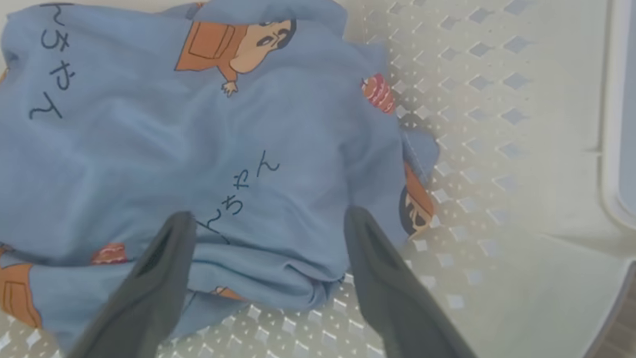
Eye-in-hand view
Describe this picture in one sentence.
Seen from between two blurry dark gripper fingers, a crumpled blue cloth printed with cartoon figures and Japanese characters lies in a pale plastic basket with small holes.
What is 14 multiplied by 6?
14 multiplied by 6 is 84.
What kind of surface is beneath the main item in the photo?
It is a pale plastic surface with a pattern of small holes, like the bottom of a basket.
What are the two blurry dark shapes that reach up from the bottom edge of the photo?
They appear to be the fingers of the gripper that the camera is mounted on.
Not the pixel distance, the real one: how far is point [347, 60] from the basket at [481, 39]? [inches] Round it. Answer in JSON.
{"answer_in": 2}
